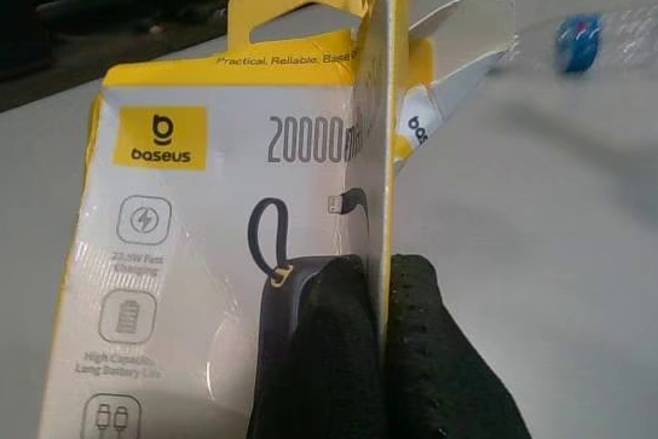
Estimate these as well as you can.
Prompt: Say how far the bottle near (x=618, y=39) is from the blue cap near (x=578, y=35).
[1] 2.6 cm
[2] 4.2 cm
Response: 2

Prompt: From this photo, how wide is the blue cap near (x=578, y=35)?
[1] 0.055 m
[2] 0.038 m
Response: 2

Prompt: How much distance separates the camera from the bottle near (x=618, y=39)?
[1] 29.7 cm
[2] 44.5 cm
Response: 2

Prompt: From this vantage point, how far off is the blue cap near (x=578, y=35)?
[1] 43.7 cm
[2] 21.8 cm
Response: 1

